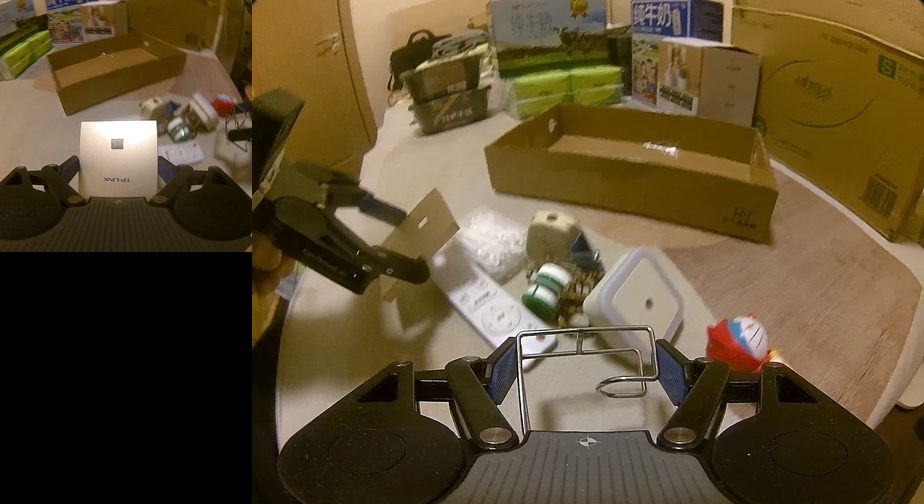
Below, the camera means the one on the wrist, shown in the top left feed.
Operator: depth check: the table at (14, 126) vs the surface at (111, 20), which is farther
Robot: surface at (111, 20)
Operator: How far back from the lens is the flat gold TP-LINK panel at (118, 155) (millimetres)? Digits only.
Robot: 136
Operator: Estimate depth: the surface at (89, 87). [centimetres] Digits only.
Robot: 24.9
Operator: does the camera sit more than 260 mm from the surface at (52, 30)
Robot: Yes
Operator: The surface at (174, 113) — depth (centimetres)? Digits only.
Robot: 28.3
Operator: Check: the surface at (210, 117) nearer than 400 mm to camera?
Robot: Yes
